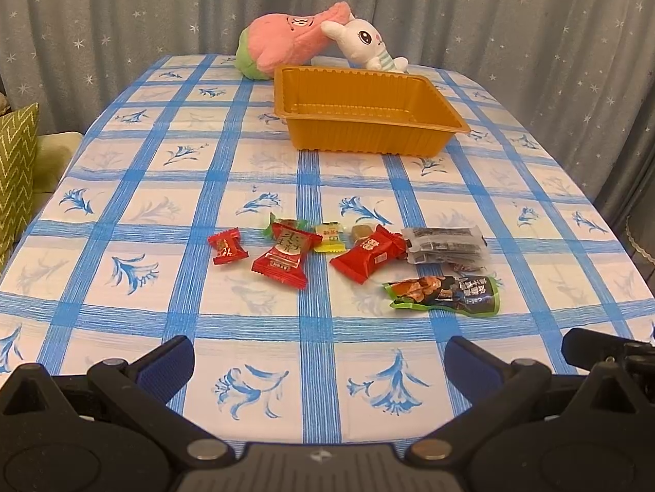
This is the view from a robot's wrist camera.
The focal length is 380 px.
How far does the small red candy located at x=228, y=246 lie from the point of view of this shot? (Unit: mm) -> I'd say 353 mm.
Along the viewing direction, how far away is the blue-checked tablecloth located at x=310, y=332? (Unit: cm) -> It's 31.4 cm away.
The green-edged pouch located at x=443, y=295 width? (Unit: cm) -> Looks like 3.0 cm.
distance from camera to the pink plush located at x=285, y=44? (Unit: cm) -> About 63.3 cm from the camera.
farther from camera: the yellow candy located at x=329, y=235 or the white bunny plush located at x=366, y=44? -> Looks like the white bunny plush.
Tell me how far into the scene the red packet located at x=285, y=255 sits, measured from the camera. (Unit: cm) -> 33.9 cm, roughly.
